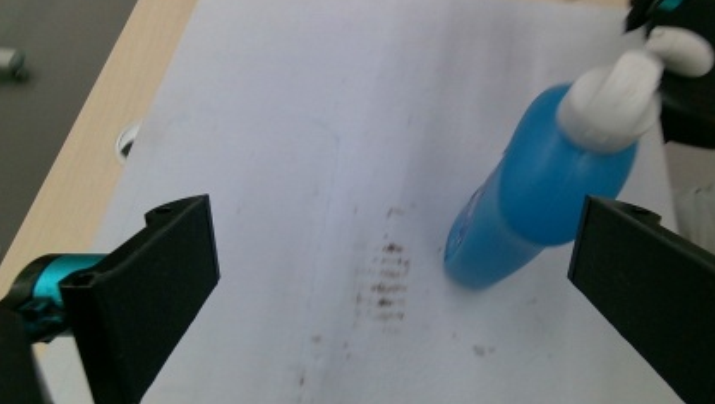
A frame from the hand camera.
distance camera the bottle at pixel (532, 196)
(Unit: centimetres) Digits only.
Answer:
16.3
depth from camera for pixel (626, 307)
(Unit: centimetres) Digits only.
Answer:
8.0
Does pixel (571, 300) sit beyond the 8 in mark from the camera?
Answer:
yes
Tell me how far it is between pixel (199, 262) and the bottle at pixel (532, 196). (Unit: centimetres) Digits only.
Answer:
13.8
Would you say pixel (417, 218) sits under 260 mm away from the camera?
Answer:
no
